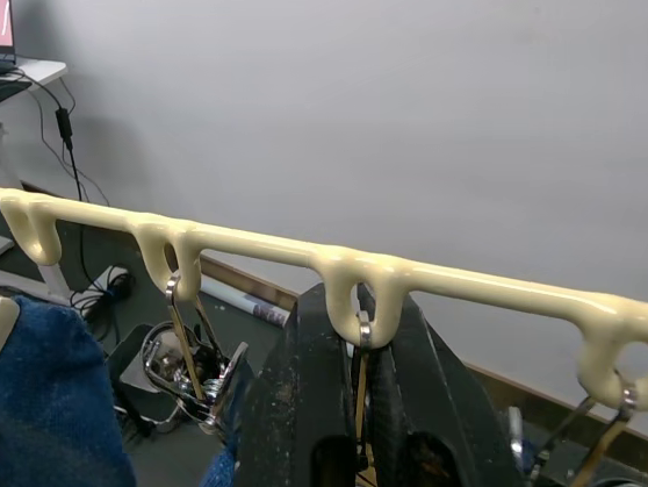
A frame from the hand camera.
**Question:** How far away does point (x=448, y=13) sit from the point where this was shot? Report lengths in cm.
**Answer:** ~68.6 cm.

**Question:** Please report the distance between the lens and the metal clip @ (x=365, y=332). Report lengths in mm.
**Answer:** ~76 mm.

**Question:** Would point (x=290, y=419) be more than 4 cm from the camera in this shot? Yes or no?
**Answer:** Yes.

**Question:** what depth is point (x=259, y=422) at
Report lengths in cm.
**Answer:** ~6.2 cm.

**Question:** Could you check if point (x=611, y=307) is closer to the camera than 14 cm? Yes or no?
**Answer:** Yes.

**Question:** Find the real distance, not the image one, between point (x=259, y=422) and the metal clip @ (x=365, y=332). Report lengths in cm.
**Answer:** ~2.3 cm.

